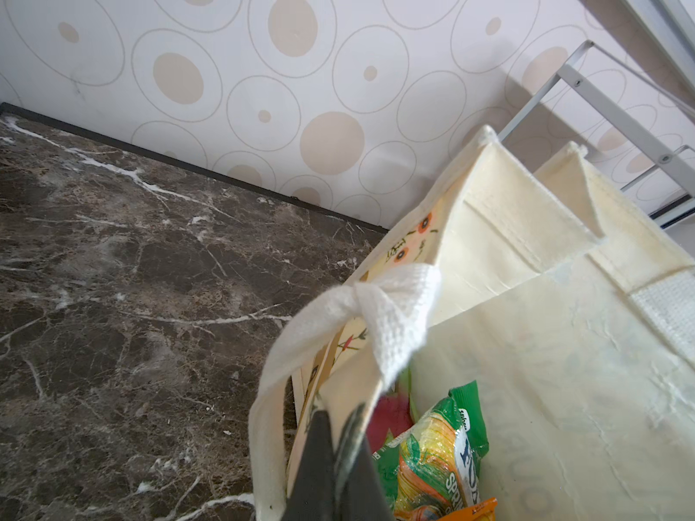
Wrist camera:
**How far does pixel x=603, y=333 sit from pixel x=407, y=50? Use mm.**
363 mm

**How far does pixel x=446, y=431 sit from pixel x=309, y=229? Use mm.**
331 mm

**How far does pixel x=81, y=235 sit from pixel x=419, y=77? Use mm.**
453 mm

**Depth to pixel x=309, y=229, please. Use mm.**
478 mm

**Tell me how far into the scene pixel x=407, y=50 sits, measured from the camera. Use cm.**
38 cm

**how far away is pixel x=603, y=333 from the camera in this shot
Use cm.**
20 cm

